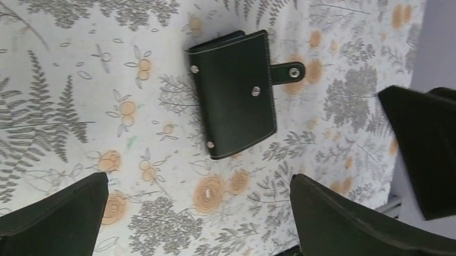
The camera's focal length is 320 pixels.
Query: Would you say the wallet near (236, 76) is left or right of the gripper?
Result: right
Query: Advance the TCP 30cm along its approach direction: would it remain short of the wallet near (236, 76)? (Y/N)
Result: N
